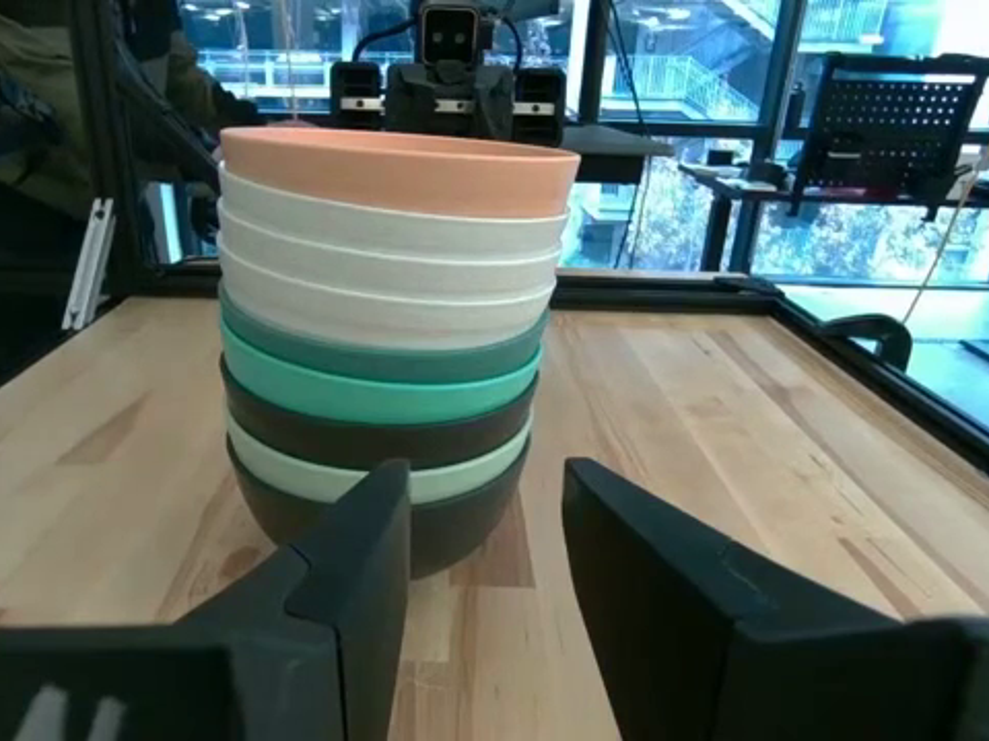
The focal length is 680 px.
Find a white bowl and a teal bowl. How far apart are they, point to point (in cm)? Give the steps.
White bowl: at (357, 227), depth ≈ 22.8 cm
Teal bowl: at (332, 398), depth ≈ 25.6 cm
Offset across the image ≈ 6.0 cm
Depth offset = 25.6 - 22.8 = 2.8 cm
Distance = √(offset across the image² + depth offset²) = √(6.0² + 2.8²) = 6.6 cm
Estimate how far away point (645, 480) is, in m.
0.44
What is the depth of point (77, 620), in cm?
31.6
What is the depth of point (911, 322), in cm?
338.6
